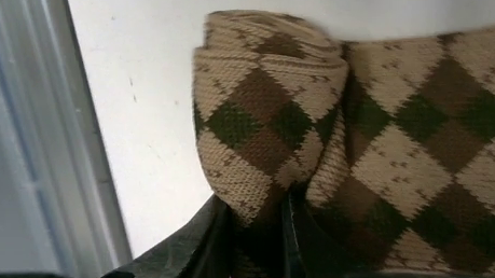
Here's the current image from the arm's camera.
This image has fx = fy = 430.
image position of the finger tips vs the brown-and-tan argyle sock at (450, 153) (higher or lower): lower
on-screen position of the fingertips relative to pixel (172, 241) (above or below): above
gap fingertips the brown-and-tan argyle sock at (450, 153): 2.6 inches
